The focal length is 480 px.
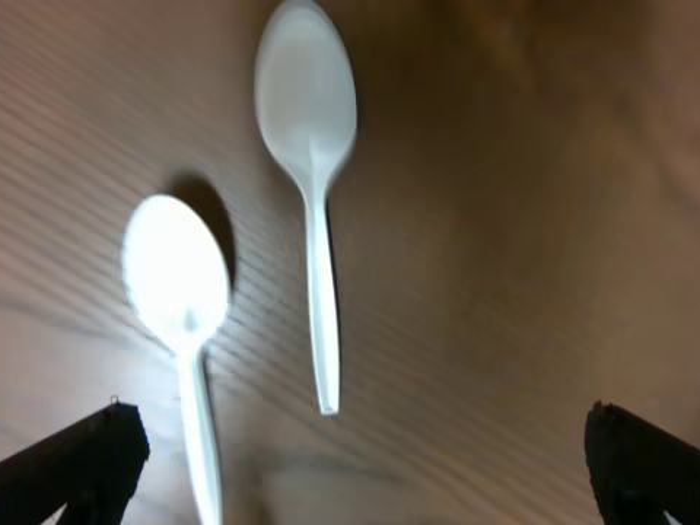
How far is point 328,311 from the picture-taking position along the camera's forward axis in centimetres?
20.3

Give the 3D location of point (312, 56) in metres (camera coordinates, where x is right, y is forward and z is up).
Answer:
(-0.014, 0.173, 0.075)

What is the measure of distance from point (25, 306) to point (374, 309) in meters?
0.142

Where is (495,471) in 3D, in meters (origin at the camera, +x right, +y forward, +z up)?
(0.074, 0.239, -0.107)

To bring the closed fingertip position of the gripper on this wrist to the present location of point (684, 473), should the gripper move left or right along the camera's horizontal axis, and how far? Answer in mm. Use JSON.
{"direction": "right", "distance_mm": 46}

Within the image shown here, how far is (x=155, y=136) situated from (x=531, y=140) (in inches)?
5.80

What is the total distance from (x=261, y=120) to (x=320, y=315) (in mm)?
82

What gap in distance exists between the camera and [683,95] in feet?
0.629

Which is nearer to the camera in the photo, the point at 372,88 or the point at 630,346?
the point at 372,88

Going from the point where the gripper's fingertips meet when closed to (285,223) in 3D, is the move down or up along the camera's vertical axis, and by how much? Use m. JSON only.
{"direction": "up", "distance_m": 0.049}

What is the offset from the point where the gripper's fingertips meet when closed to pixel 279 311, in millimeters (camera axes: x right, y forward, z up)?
(-32, 108, 13)

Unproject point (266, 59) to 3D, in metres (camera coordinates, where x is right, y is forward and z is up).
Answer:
(-0.030, 0.173, 0.074)

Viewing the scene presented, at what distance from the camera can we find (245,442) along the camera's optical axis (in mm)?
220

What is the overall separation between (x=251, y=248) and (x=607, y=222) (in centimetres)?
15.4

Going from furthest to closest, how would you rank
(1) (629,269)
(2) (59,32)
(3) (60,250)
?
1. (1) (629,269)
2. (3) (60,250)
3. (2) (59,32)

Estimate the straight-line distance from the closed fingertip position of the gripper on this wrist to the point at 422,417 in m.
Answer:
0.140

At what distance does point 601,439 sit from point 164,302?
6.33 inches

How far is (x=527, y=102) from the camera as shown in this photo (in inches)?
7.36

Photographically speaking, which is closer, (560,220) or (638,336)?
(560,220)

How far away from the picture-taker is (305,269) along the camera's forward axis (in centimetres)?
19.8

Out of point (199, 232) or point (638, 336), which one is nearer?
point (199, 232)

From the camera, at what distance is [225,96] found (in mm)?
176

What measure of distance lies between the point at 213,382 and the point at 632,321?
0.196m

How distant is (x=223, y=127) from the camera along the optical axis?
0.179 metres

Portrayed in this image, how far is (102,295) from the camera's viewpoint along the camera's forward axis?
19.4 cm

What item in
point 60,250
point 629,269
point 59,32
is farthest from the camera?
point 629,269

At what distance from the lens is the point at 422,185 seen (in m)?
0.193
